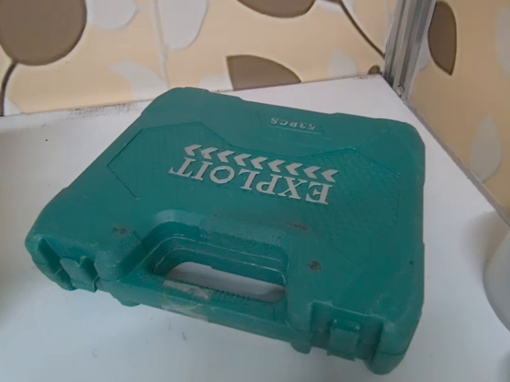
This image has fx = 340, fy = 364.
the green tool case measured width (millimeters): 241
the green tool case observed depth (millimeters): 237
